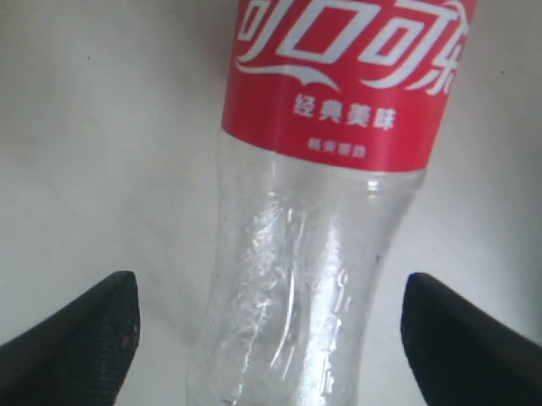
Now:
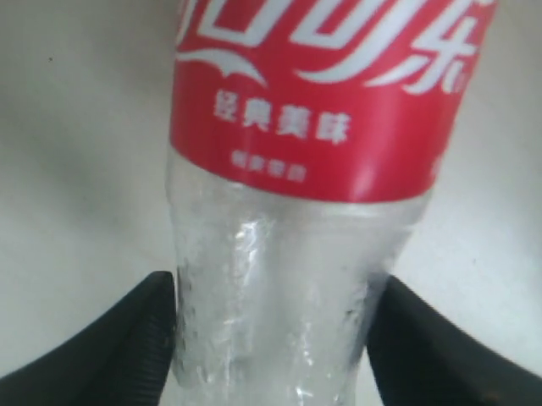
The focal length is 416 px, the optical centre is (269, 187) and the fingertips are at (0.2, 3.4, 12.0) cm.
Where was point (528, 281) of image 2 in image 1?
[480, 267]
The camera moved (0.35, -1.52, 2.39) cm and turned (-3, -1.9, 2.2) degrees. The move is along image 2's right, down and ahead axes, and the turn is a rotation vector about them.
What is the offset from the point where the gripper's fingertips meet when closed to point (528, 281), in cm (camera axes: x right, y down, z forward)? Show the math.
In image 1: (480, 267)
Lens distortion: small
With the camera's turn undone = (480, 267) rotated by (3, 1.9, -2.2) degrees = (498, 237)
Parallax in y = 237 - 281 = -44 px
Pixels from centre = 237 - 187 = 50 px
Depth = (focal length · move down - pixels from centre · move ahead) / parallax = (416 · (-1.52) - 50 · 2.39) / (-44) = (-632.32 - 119.5) / (-44) = -751.82 / (-44) = 17.1 cm
Right of the camera ≈ 10.5 cm
Down from the camera ≈ 3.8 cm
Offset = (right, down, depth) - fingertips = (10.5, 3.8, 17.1) - (0.2, 3.4, 12.0) = (10.3, 0.4, 5.1) cm
Between the fingers? no
